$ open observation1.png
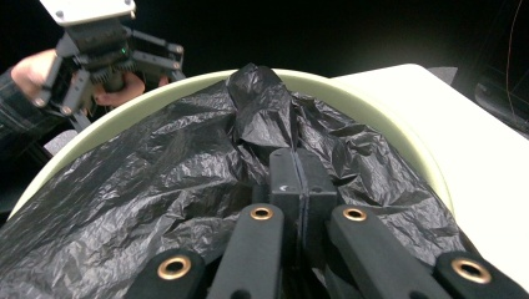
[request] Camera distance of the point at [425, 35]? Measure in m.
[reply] 1.27m
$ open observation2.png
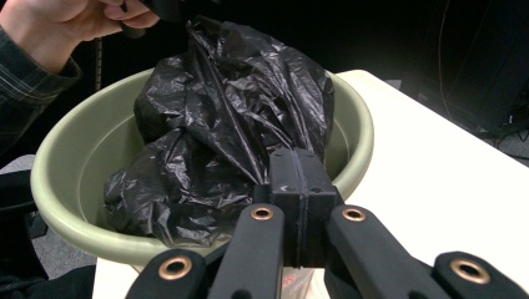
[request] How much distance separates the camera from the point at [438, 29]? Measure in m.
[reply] 1.34m
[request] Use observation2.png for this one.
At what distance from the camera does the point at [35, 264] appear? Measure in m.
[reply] 0.51m
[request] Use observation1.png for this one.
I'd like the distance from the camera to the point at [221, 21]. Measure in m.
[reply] 1.07m
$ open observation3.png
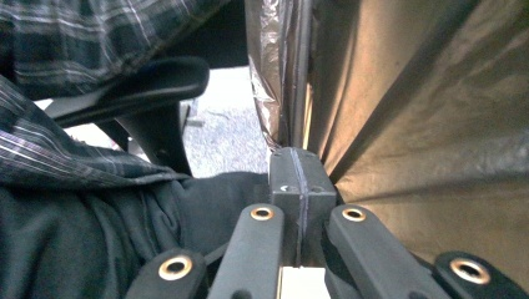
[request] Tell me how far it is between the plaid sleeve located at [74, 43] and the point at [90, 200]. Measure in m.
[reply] 0.17m
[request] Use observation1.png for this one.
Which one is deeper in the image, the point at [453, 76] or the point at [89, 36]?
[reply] The point at [453, 76]
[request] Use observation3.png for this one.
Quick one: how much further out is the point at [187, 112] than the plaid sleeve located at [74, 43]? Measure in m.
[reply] 1.20m
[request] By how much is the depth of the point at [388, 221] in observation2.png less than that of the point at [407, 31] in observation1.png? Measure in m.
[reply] 0.90m
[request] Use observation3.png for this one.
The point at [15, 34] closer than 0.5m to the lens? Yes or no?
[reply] Yes
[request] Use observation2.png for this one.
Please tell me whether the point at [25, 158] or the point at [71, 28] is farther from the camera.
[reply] The point at [25, 158]
